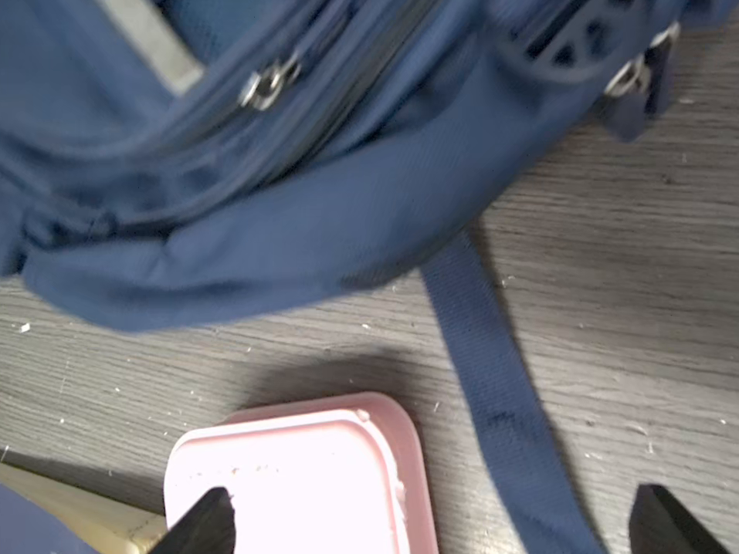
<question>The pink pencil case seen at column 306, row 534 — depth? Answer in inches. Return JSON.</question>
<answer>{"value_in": 6.8}</answer>
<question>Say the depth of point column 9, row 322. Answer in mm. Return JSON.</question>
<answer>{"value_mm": 289}</answer>
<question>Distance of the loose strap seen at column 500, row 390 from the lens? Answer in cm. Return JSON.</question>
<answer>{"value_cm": 17.1}</answer>
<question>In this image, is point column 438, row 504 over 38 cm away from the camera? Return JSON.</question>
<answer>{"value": false}</answer>
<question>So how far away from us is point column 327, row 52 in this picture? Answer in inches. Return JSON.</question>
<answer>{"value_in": 4.6}</answer>
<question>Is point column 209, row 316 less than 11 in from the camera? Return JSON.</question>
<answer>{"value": true}</answer>
